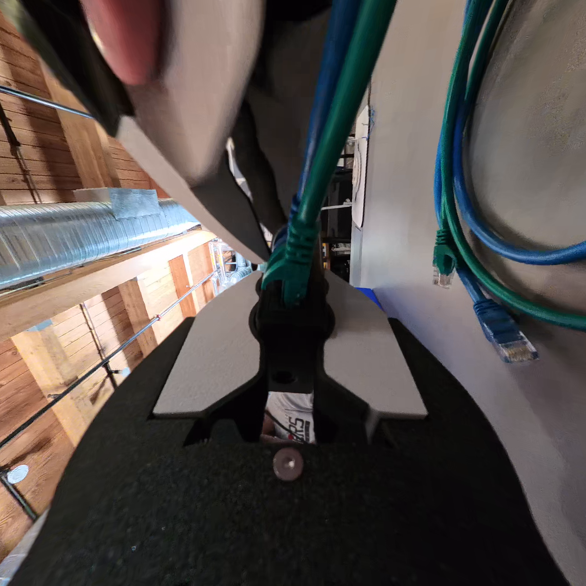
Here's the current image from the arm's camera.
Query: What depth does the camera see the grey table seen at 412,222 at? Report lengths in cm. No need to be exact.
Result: 26
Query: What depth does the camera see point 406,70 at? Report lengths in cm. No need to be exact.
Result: 27
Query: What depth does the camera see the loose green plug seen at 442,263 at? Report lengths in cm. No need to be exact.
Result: 16
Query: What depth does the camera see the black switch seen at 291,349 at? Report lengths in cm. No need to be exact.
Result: 9
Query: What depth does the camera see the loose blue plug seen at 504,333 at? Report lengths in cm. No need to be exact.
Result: 12
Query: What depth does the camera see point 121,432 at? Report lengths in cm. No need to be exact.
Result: 6
